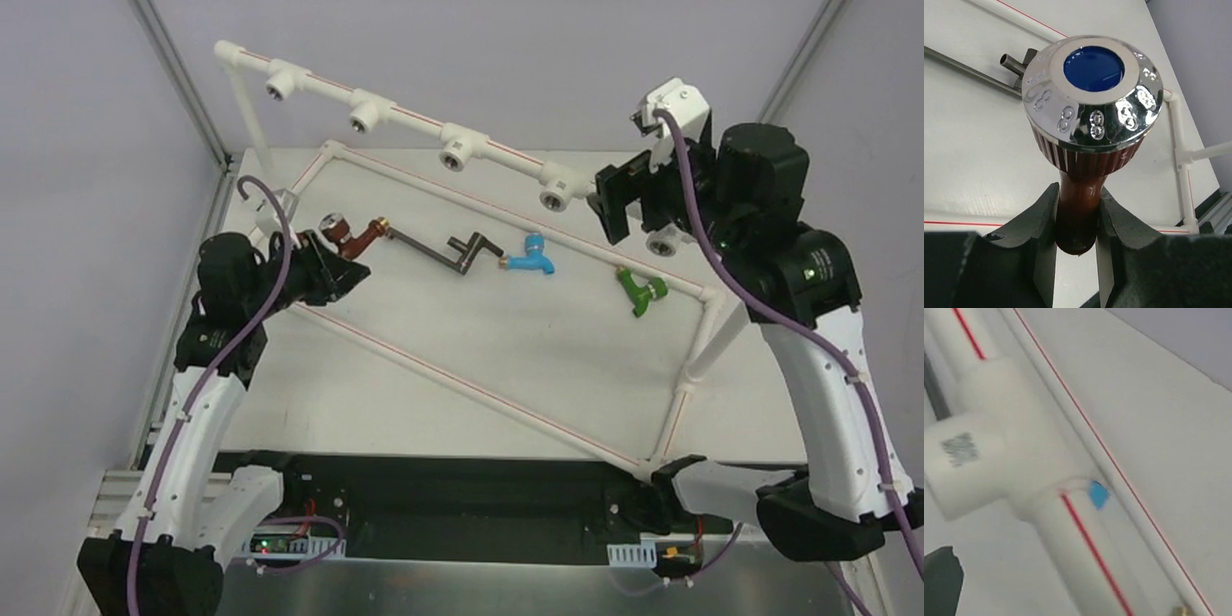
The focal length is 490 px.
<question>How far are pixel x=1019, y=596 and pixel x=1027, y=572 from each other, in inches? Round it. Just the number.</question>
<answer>1</answer>
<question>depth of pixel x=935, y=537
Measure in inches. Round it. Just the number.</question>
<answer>22</answer>
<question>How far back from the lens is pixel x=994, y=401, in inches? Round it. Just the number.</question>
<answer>7</answer>
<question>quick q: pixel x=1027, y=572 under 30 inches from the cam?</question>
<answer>yes</answer>
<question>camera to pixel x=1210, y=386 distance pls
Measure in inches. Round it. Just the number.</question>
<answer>29</answer>
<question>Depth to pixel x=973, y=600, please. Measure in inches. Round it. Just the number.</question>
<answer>21</answer>
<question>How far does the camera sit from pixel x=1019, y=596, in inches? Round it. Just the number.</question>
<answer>22</answer>
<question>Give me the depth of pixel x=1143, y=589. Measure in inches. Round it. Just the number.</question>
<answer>23</answer>
